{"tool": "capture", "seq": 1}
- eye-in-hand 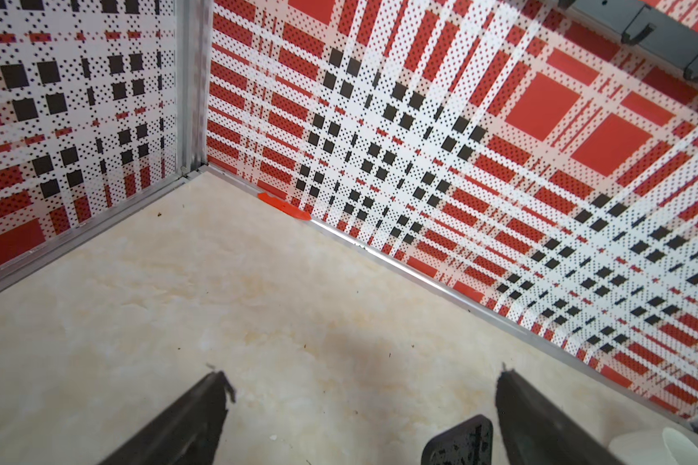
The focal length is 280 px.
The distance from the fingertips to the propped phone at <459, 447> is 159 mm.
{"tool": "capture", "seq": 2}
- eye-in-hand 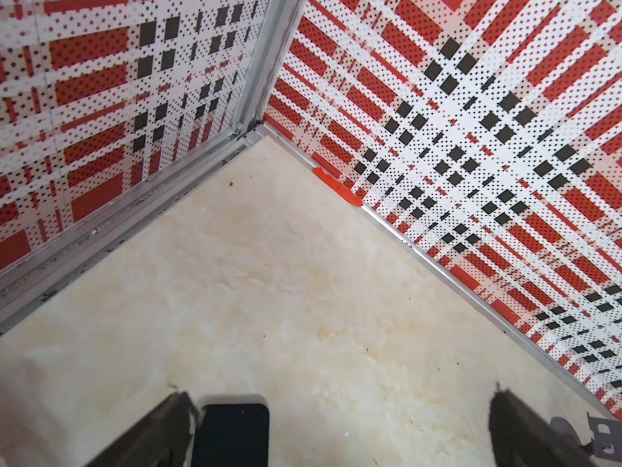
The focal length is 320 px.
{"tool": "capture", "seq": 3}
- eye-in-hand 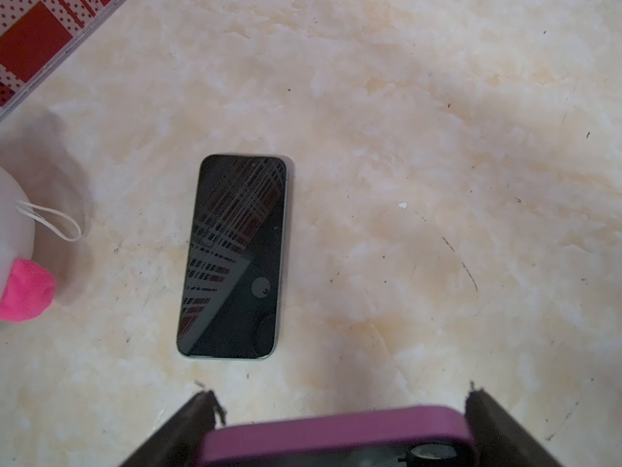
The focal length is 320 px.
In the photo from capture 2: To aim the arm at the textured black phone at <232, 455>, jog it 99 mm left and 220 mm down.
